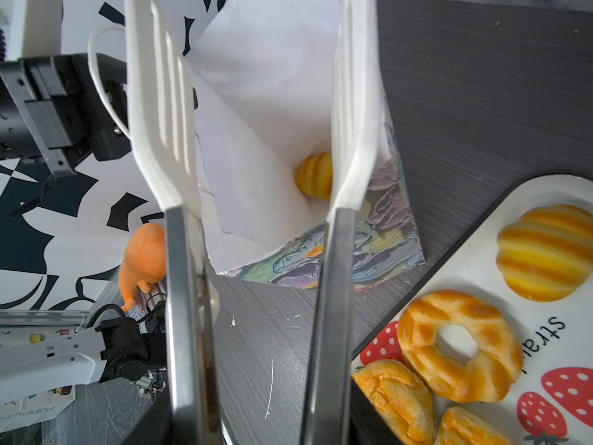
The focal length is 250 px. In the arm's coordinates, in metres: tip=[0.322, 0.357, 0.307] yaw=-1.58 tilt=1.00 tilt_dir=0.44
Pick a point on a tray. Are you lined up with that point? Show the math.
Tray: pixel (461, 269)
Going straight down, the gripper lands at: (384, 343)
Error right in the image ≈ 0.097 m
Error up in the image ≈ 0.075 m
Image right, in the arm's axes = (cos(yaw), sin(yaw)) = (cos(-1.58), sin(-1.58)) = (-0.009, -1.000)
Image up, in the arm's axes = (-sin(yaw), cos(yaw)) = (1.000, -0.009)
Move = error right × image right + error up × image up = 0.097 × (-0.009, -1.000) + 0.075 × (1.000, -0.009) = (0.074, -0.098) m
Goal = tip + move = (0.322, 0.357) + (0.074, -0.098) = (0.396, 0.259) m
Length of the move = √(0.074² + (-0.098)²) = 0.123 m
Lined up (within 0.02 m)? 0.123 ≥ 0.02, so no
